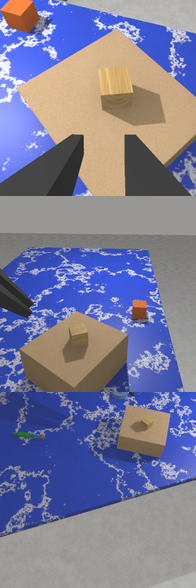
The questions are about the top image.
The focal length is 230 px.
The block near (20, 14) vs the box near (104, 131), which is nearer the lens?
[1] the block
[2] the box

2

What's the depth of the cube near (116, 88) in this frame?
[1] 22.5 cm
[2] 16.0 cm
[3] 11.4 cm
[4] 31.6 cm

1

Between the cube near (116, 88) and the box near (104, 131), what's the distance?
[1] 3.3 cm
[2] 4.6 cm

2

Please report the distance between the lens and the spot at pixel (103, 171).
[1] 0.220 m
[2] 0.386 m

1

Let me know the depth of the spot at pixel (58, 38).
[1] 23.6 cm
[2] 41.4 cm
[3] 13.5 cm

2

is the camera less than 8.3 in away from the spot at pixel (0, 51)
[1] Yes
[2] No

2

